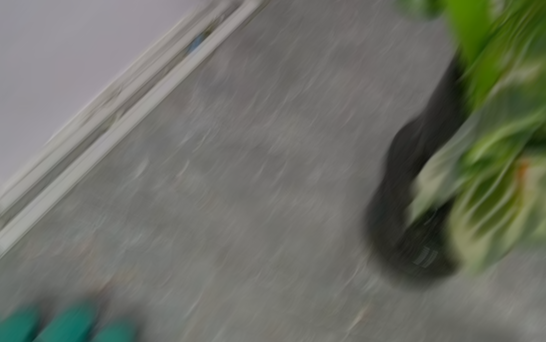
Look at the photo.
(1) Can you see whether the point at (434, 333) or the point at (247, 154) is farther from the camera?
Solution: The point at (247, 154) is deeper.
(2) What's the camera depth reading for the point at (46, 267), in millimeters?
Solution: 319 mm.
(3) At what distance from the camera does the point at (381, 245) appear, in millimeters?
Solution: Maybe 304 mm.
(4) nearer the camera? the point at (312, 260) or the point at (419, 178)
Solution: The point at (419, 178) is closer.
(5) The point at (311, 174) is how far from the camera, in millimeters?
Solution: About 357 mm.
